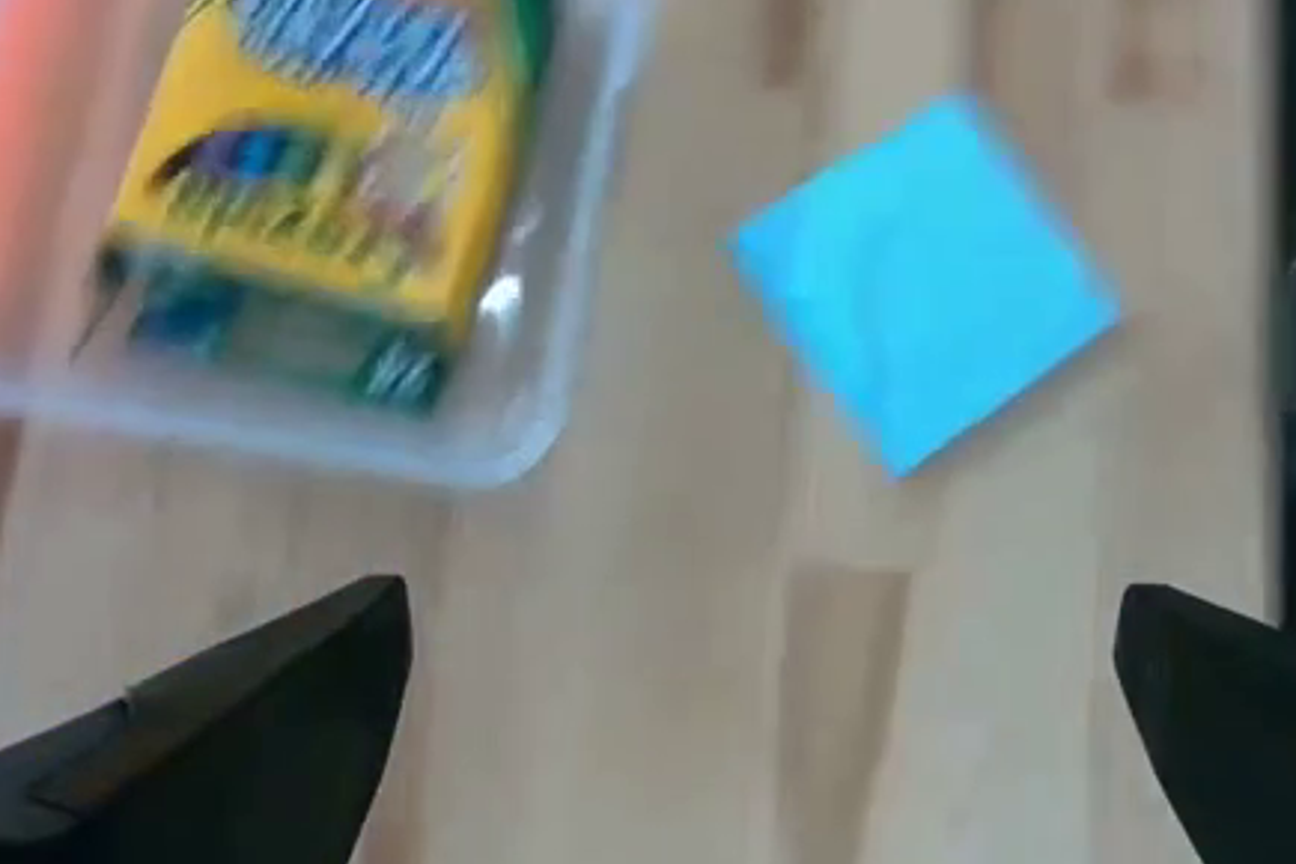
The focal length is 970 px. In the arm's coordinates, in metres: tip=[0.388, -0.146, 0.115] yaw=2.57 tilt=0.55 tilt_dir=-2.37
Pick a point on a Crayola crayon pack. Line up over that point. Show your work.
Crayola crayon pack: at (323, 168)
Where the gripper would land: (668, 639)
Gap right in the image ≈ -0.078 m
Gap up in the image ≈ 0.099 m
Image right, in the arm's axes = (cos(yaw), sin(yaw)) = (cos(2.57), sin(2.57)) = (-0.841, 0.541)
Image up, in the arm's axes = (-sin(yaw), cos(yaw)) = (-0.541, -0.841)
Move = gap right · image right + gap up · image up = -0.078 · (-0.841, 0.541) + 0.099 · (-0.541, -0.841) = (0.012, -0.125) m
Target = tip + move = (0.388, -0.146) + (0.012, -0.125) = (0.400, -0.271) m
Length of the move = √(0.012² + (-0.125)²) = 0.126 m
Already lined up (within 0.02 m)? 0.126 ≥ 0.02, so no
